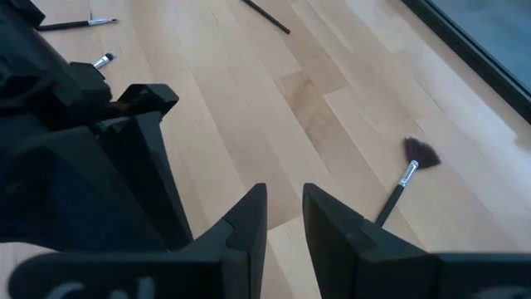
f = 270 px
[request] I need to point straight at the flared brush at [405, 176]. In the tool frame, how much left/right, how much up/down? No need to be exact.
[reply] 0.15 m to the right, then 0.08 m down.
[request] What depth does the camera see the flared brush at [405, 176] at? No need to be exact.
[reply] About 0.30 m.
